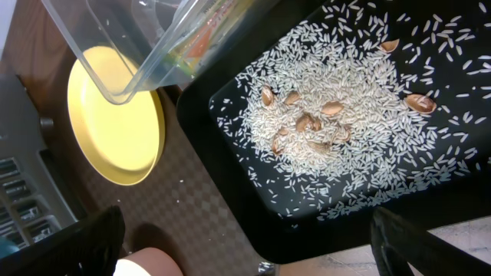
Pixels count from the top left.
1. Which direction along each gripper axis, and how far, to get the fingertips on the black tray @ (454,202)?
right by 0.150 m; down by 0.044 m; forward by 0.069 m
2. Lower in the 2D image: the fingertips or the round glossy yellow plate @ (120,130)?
the fingertips
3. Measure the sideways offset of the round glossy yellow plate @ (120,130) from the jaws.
left by 0.176 m
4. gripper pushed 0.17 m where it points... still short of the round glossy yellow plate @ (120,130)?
yes
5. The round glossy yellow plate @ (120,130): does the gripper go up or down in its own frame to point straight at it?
down
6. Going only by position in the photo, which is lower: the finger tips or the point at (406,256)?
the point at (406,256)
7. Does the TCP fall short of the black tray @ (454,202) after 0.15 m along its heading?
no
